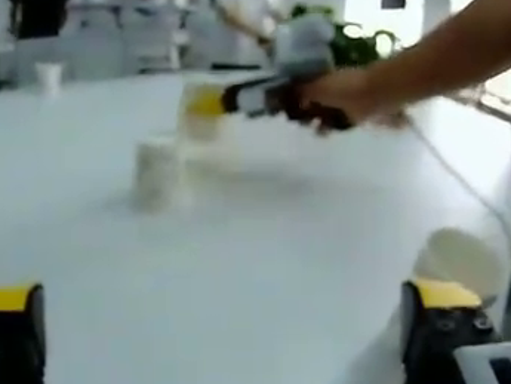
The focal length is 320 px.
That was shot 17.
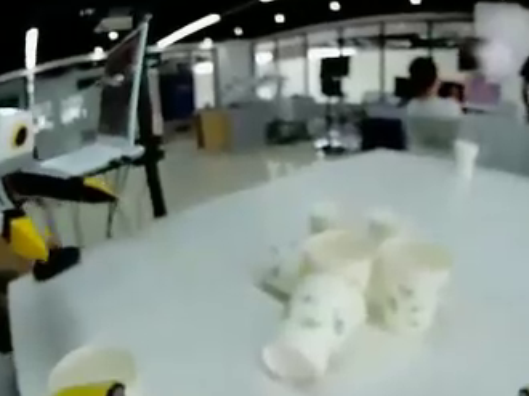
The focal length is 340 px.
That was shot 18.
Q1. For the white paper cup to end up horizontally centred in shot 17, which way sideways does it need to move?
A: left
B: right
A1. B

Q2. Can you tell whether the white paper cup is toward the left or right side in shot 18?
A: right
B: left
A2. A

